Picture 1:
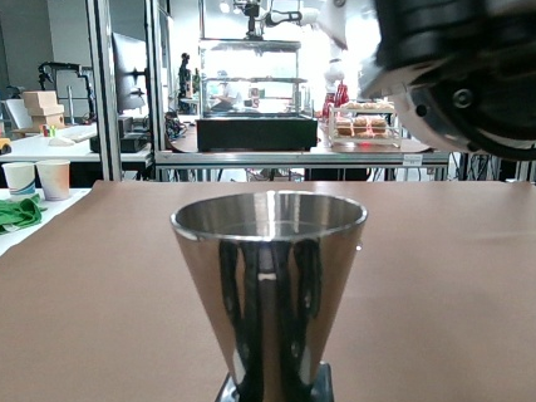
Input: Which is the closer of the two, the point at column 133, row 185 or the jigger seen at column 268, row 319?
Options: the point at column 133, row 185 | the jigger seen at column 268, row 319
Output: the jigger seen at column 268, row 319
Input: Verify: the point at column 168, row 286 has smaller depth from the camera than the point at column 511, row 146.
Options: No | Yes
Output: No
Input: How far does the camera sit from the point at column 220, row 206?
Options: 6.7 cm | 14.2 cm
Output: 14.2 cm
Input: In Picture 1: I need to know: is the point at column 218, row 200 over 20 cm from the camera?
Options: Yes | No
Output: No
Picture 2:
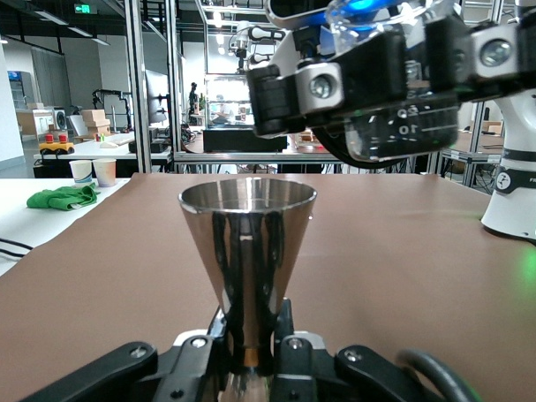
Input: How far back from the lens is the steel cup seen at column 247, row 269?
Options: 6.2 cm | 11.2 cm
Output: 11.2 cm
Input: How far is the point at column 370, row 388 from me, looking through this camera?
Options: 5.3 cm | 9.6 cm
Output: 9.6 cm
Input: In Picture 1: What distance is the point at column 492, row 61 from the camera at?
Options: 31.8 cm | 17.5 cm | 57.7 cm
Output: 17.5 cm
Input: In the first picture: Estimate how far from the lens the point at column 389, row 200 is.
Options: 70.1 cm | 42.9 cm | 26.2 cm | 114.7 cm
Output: 114.7 cm
